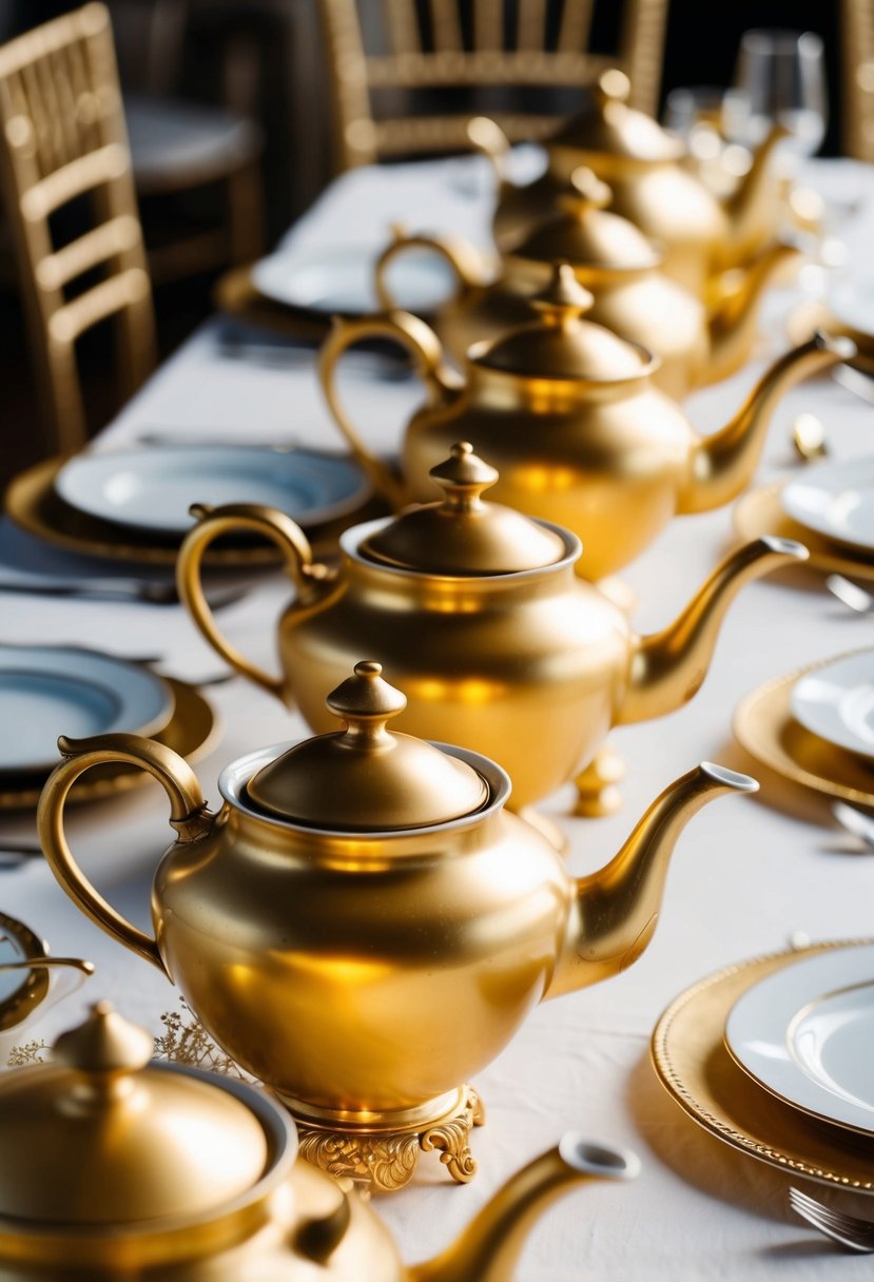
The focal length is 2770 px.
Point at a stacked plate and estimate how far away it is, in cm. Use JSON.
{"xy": [351, 279], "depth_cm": 265.4}
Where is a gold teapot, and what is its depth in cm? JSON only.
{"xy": [370, 918], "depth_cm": 116.4}
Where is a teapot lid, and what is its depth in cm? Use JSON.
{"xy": [368, 770], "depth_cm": 117.6}
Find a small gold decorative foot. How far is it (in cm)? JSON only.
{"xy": [396, 1147], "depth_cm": 121.3}
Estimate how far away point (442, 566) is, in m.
1.387
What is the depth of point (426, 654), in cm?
138.0
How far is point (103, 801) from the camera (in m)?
1.514
